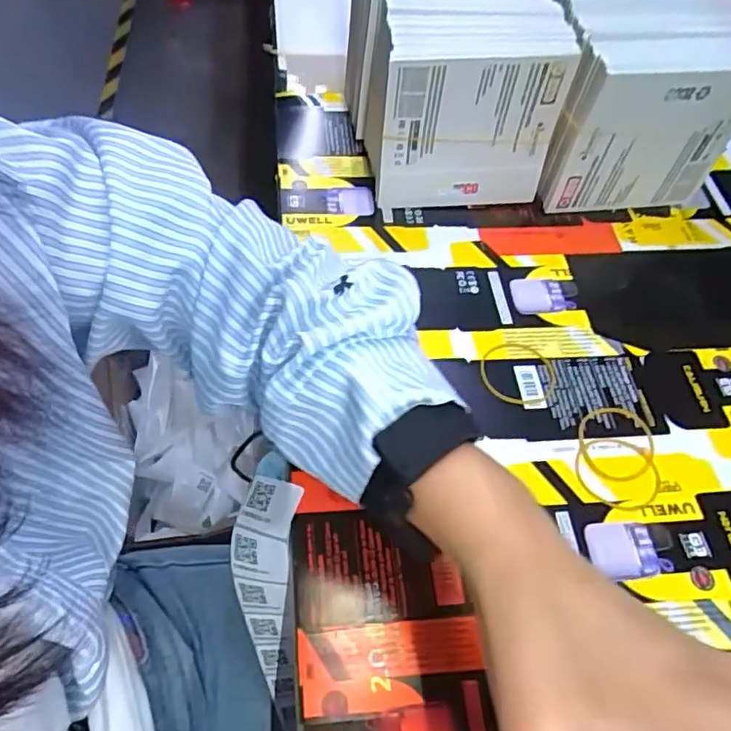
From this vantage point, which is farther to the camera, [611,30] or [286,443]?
[611,30]

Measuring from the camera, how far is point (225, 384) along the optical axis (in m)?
0.245

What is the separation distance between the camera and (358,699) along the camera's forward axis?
0.905 feet

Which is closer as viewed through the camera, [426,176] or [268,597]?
[268,597]

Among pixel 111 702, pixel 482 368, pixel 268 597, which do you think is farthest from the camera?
pixel 482 368

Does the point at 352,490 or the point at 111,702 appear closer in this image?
the point at 352,490

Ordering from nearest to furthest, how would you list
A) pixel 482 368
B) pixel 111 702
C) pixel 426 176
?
pixel 111 702, pixel 482 368, pixel 426 176

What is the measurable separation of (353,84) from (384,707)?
438 mm

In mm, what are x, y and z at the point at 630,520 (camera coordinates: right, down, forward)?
(146, 86, 337)

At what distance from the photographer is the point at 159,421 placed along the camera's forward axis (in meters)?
0.841

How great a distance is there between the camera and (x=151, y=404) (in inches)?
33.32

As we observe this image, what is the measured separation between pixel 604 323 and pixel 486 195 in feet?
0.431

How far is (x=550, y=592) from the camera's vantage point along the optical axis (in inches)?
7.83

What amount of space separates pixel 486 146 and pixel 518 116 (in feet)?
0.092

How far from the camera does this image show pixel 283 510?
0.328 m

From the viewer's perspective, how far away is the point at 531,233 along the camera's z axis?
45.0 centimetres

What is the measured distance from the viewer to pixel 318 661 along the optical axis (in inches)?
11.12

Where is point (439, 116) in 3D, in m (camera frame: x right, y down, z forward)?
(0.049, -0.167, 0.398)

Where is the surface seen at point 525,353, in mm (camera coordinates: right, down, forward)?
(104, -8, 392)

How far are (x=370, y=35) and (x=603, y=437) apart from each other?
319 mm

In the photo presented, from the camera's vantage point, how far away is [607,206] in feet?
1.529

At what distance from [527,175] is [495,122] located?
0.183ft

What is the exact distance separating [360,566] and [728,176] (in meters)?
0.443
